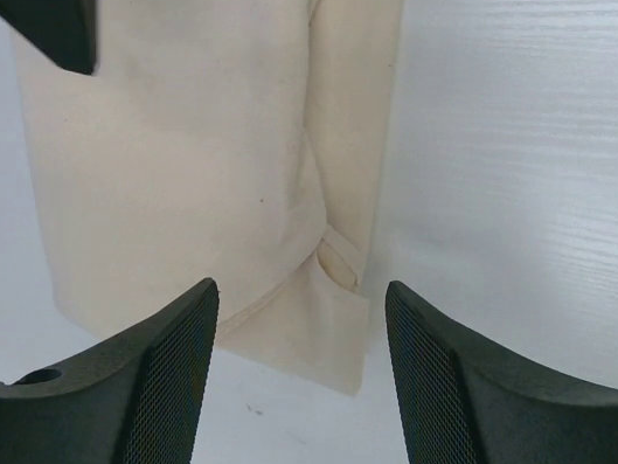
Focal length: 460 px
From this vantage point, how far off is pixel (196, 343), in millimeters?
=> 120 millimeters
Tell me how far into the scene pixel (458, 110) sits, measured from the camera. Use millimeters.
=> 245 millimeters
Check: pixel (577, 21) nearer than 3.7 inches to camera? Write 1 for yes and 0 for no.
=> 0
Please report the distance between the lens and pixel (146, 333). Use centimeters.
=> 9.7 centimeters
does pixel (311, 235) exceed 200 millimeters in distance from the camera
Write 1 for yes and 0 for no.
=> 1
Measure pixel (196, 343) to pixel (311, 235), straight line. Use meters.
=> 0.127 meters
